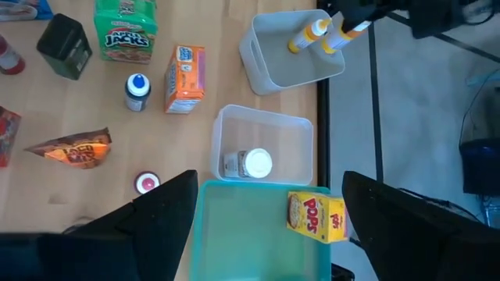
Straight-line distance, the teal tray at (247, 248) to the yellow box at (316, 218): 6 in.
As the crow flies, the red-lidded container at (14, 62) to the white-lidded jar at (247, 163) is 14 in.
The teal tray and the white-lidded jar at (247, 163) differ in depth, and the closer of them is the white-lidded jar.
